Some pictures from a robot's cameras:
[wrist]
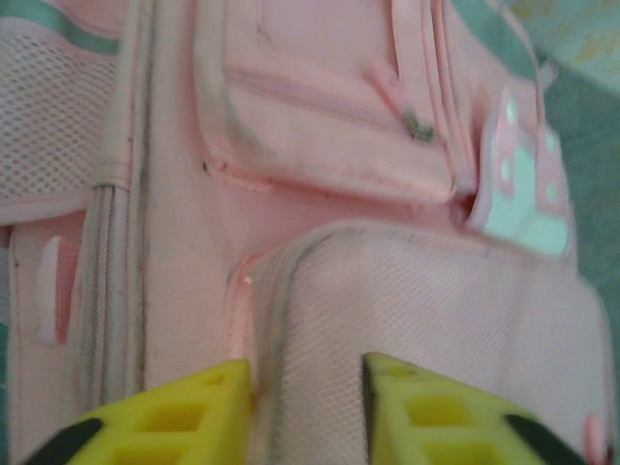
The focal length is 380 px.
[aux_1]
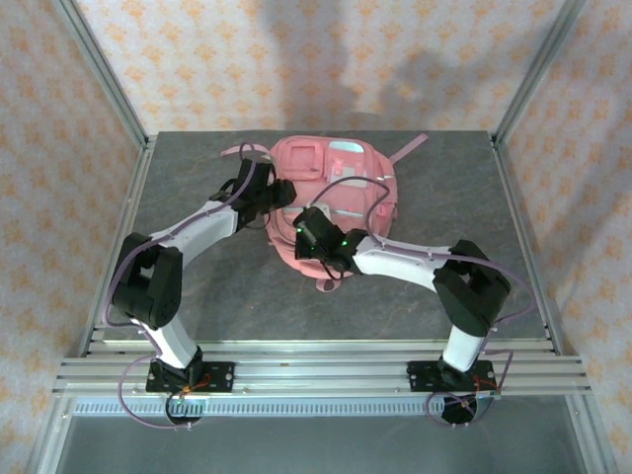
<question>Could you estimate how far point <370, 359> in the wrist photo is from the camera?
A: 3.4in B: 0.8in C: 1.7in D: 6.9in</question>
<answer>A</answer>
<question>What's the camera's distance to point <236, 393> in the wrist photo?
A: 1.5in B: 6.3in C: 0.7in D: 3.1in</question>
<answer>D</answer>
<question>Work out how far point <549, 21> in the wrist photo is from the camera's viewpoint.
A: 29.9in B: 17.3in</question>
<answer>B</answer>
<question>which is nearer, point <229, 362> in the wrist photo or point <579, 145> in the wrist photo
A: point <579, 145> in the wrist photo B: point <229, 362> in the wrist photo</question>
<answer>B</answer>
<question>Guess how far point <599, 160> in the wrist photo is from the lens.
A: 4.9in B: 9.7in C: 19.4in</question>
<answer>C</answer>
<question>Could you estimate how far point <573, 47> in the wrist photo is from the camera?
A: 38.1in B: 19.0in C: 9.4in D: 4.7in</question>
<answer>B</answer>
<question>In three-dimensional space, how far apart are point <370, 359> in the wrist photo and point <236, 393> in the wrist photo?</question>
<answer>1.2in</answer>
